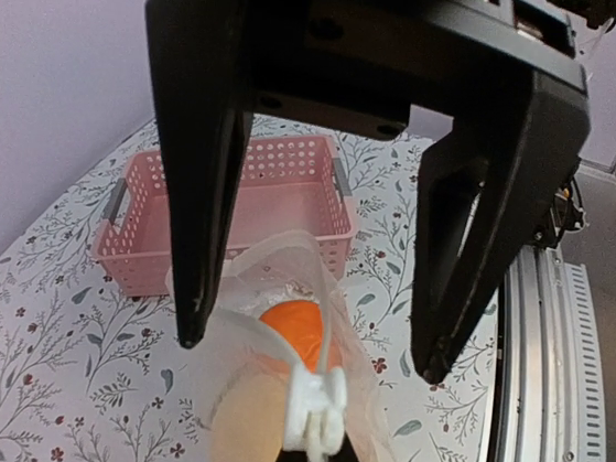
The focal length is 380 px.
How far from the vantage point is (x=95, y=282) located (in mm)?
436

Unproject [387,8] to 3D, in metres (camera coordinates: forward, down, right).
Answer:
(0.063, -0.043, 0.015)

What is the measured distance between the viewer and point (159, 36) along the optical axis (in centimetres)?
6.2

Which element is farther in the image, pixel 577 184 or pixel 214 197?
pixel 577 184

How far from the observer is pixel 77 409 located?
1.031ft

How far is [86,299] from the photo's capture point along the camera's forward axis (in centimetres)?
41.7

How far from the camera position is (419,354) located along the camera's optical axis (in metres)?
0.10

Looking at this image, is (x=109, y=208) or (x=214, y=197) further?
(x=109, y=208)

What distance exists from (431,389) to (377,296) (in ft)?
0.42

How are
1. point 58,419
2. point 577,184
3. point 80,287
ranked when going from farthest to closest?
point 577,184 > point 80,287 > point 58,419

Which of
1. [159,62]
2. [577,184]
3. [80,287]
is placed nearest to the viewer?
[159,62]

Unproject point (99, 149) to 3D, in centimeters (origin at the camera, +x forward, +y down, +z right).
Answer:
(65.6, -16.1, -41.3)

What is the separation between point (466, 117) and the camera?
0.10 metres

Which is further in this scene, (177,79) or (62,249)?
(62,249)

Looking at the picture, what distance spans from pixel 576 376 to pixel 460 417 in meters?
0.16

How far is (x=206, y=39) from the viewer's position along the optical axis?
0.205 ft

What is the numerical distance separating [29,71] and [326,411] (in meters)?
0.66

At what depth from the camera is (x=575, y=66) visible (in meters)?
0.07

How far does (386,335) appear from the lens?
0.39 m

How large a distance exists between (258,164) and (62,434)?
17.06 inches

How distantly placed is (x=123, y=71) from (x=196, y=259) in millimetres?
757

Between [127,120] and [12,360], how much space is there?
53.4cm

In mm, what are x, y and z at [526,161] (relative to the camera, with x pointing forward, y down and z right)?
(71, -15, 47)
